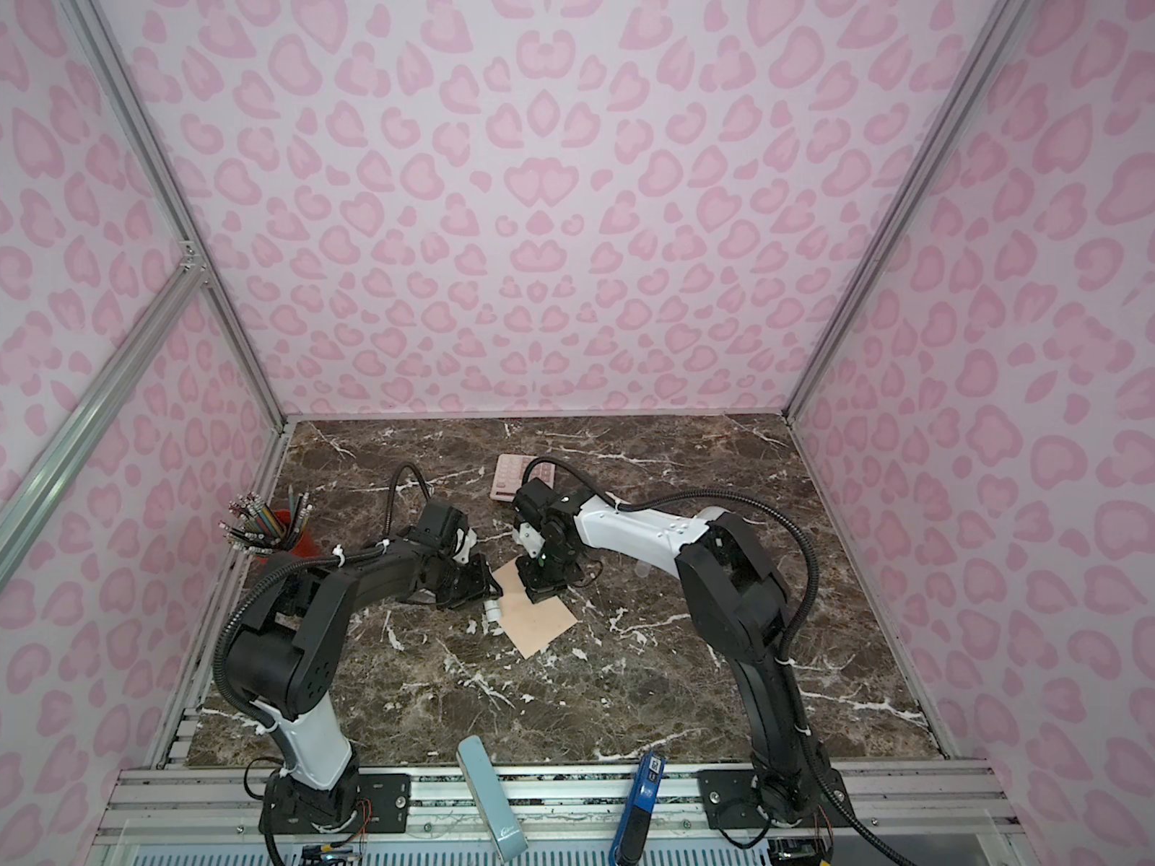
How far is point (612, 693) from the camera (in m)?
0.84
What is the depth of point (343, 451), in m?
1.18
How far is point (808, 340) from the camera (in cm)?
112.7
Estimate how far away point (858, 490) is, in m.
1.06
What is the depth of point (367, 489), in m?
1.10
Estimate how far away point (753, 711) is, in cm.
71.2
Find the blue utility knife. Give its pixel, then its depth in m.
(635, 816), 0.738 m
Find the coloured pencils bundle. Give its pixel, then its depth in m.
(250, 525), 0.857 m
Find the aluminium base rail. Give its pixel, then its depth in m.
(940, 811), 0.745 m
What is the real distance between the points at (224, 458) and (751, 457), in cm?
109.2
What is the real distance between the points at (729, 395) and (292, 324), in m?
0.96
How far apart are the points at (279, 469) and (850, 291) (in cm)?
119.3
